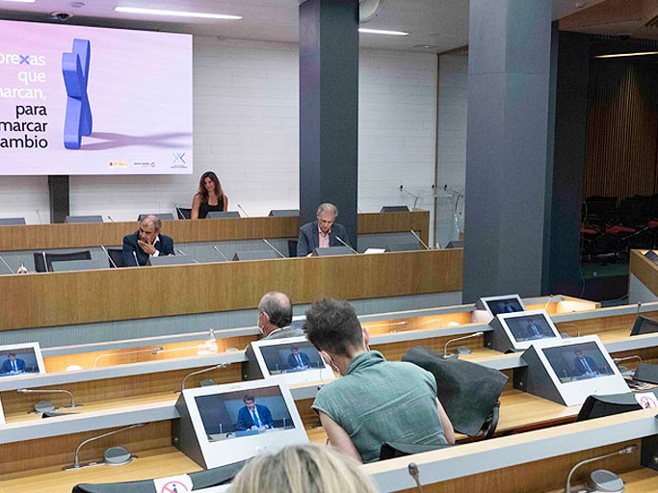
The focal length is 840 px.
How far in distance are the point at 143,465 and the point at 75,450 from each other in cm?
23

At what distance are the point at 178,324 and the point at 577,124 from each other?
6480 mm

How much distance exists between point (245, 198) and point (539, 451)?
986cm

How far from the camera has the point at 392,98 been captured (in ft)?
42.6

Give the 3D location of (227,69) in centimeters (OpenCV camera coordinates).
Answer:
(-138, -242, 1162)

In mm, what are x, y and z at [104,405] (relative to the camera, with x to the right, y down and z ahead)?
(-991, 704, 3760)

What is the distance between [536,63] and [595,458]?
4057 mm

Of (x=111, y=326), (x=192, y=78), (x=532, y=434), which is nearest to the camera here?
(x=532, y=434)

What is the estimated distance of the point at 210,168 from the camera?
11691 millimetres

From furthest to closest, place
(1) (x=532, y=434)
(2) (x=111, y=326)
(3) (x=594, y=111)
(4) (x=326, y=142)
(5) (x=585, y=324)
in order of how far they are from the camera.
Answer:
(3) (x=594, y=111) > (4) (x=326, y=142) > (2) (x=111, y=326) > (5) (x=585, y=324) > (1) (x=532, y=434)

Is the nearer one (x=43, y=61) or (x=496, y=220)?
(x=496, y=220)

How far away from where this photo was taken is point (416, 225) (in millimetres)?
10676

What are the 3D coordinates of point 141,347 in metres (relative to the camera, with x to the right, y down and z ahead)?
(-1.04, 0.56, 4.70)

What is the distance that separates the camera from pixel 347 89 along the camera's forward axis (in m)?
8.72

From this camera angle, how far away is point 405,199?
13385 millimetres

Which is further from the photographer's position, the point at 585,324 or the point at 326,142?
the point at 326,142

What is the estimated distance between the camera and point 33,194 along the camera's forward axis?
34.6ft

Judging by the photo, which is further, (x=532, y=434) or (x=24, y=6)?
(x=24, y=6)

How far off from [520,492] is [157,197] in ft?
31.2

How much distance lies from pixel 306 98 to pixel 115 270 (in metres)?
3.34

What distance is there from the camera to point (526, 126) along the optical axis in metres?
6.01

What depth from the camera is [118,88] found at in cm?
1055

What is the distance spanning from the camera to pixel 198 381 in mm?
4017
